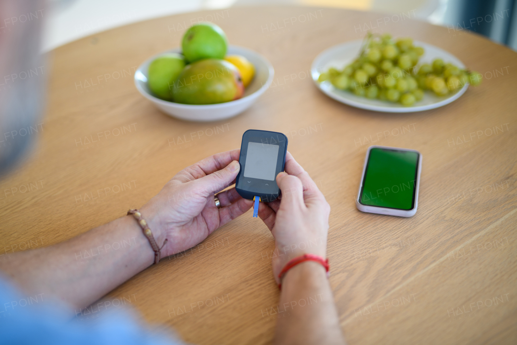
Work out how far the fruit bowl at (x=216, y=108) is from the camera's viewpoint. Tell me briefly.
Looks like 26.5 inches.
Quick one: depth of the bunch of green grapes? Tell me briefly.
Somewhere near 28.1 inches.
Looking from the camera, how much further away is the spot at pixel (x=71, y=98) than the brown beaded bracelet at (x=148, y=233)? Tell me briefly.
Roughly 9.5 inches.
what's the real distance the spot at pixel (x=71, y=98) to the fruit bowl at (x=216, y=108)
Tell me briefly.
Roughly 10.1 inches in a straight line.
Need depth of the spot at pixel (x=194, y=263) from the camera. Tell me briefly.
The camera is 20.9 inches from the spot at pixel (x=194, y=263).
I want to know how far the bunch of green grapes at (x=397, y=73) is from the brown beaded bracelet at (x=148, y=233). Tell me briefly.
Roughly 16.8 inches in a straight line.
